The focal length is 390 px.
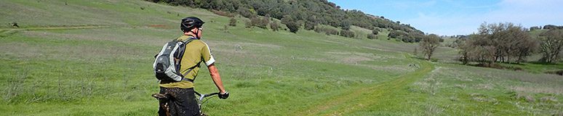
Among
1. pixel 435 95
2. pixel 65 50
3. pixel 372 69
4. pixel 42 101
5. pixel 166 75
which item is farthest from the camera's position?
pixel 372 69

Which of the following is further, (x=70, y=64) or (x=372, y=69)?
(x=372, y=69)

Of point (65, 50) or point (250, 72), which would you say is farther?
point (65, 50)

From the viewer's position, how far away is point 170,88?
265 inches

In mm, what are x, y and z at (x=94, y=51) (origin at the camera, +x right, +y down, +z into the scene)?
(-20747, -768, 43250)

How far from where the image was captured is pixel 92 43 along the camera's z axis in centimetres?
5144

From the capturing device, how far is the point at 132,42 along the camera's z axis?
197 feet

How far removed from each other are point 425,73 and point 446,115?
32.2 metres

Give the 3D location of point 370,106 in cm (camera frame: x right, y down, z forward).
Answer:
(413, 227, 1802)

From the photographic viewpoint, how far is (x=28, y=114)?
13.1 m

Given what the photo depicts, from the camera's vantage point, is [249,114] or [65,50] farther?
[65,50]

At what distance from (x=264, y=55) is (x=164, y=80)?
5325cm

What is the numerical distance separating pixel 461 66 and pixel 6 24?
75.6 metres

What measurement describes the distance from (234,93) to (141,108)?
18.3 ft

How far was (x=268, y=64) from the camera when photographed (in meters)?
46.8

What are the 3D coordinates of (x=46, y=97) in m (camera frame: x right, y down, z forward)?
(-9.59, 1.61, 15.84)

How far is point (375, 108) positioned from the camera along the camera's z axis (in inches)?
691

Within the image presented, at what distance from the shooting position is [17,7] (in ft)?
260

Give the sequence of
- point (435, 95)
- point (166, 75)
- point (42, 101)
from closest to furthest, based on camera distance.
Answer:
point (166, 75) < point (42, 101) < point (435, 95)

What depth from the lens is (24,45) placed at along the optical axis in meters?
41.4

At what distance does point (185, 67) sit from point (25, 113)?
33.2ft

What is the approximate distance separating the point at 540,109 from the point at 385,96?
302 inches

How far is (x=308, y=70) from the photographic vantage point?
42594 millimetres
